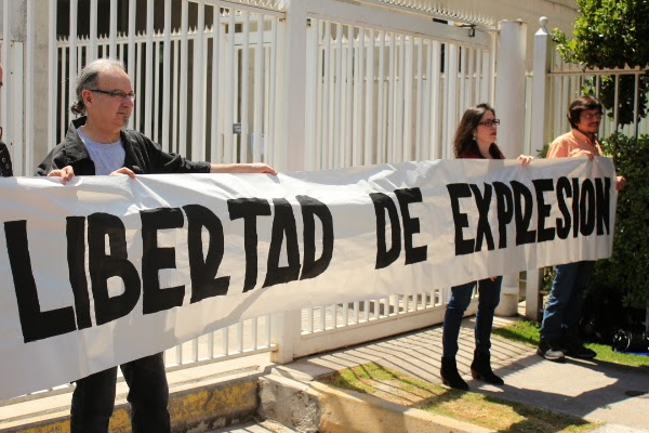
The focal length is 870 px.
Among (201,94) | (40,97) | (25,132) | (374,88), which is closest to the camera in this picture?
(25,132)

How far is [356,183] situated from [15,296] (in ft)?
7.48

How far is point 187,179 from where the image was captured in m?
4.09

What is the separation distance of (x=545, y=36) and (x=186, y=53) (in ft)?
12.5

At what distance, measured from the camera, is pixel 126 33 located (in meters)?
11.7

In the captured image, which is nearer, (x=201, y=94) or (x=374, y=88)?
(x=201, y=94)

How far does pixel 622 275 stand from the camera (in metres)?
7.35

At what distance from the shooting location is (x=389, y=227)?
514 centimetres

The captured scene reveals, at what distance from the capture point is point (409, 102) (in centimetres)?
708

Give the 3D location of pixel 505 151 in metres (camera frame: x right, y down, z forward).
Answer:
(1.63, -0.59, 7.91)

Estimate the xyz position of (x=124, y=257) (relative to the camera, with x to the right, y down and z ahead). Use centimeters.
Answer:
(-85, 17, 373)

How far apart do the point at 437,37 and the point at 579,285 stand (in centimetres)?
232

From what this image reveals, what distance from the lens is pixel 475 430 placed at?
4.80 m

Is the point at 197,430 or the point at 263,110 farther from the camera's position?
the point at 263,110

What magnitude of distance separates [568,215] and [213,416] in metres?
3.00

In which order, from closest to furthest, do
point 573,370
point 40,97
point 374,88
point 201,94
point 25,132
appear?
point 25,132, point 201,94, point 573,370, point 374,88, point 40,97

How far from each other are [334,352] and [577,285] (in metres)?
1.95

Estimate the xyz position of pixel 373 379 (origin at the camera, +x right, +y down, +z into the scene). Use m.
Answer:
(0.32, 1.07, 5.77)

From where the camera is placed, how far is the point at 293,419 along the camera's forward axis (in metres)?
5.46

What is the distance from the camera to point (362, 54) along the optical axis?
6527 millimetres

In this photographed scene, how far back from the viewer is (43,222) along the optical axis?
3456mm

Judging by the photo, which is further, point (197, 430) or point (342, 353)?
point (342, 353)

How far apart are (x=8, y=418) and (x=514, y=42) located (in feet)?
17.9
